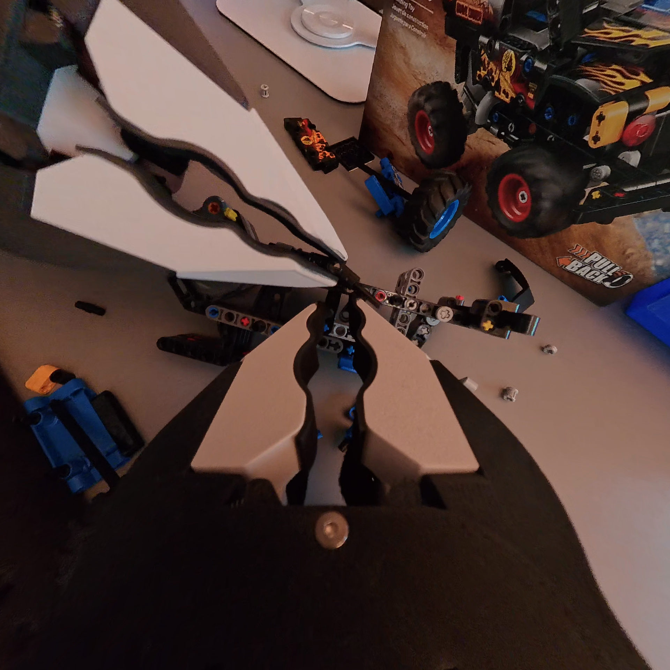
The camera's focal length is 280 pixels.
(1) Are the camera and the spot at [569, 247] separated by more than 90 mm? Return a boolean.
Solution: true
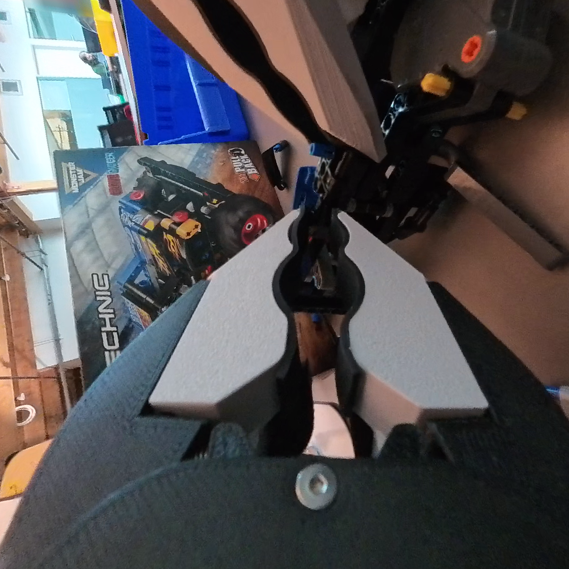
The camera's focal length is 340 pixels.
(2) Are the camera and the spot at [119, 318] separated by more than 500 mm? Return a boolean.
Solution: false
